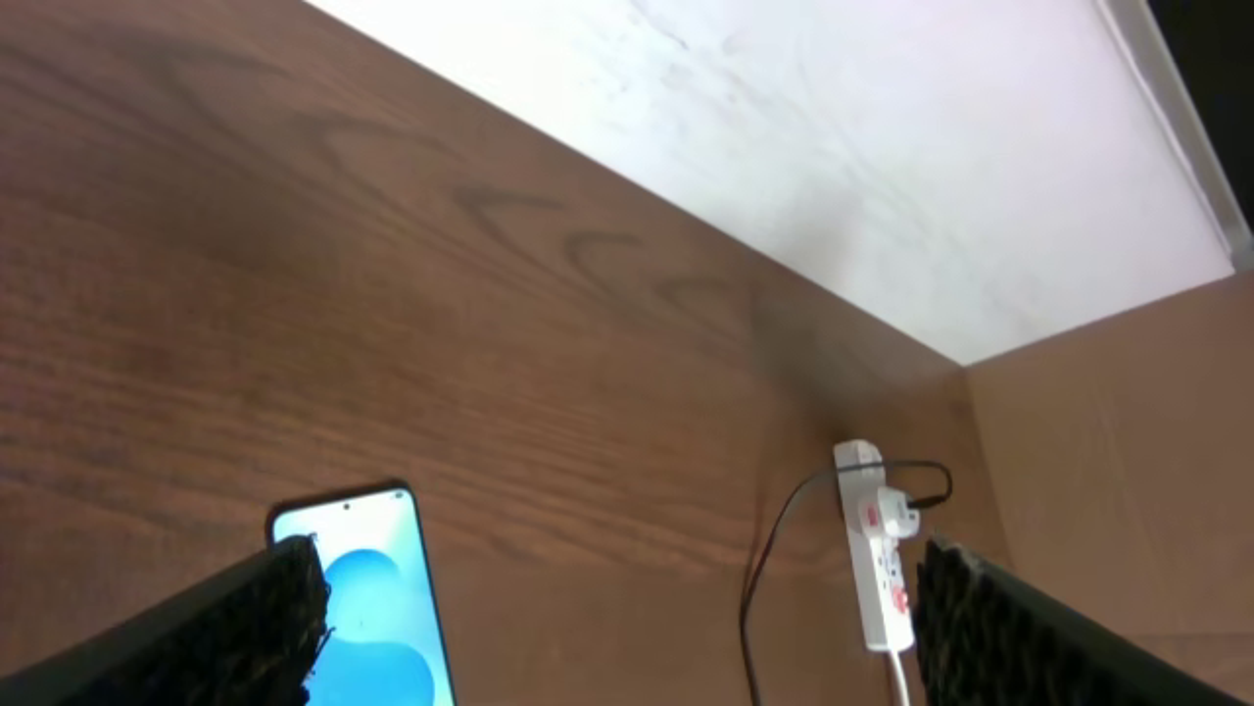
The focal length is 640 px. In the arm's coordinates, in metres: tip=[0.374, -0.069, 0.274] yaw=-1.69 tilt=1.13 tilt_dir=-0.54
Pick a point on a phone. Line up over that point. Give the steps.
Phone: at (381, 665)
Spot straight below the gripper: (211, 659)
Offset right in the image ≈ 0.072 m
Offset up in the image ≈ 0.001 m
Image right, in the arm's axes = (cos(yaw), sin(yaw)) = (cos(-1.69), sin(-1.69)) = (-0.119, -0.993)
Image up, in the arm's axes = (-sin(yaw), cos(yaw)) = (0.993, -0.119)
Move = offset right × image right + offset up × image up = 0.072 × (-0.119, -0.993) + 0.001 × (0.993, -0.119) = (-0.008, -0.072) m
New position = tip + move = (0.374, -0.069) + (-0.008, -0.072) = (0.366, -0.141) m
Length of the move = √((-0.008)² + (-0.072)²) = 0.072 m
Lined up before the move (within 0.02 m)? 0.072 ≥ 0.02, so no
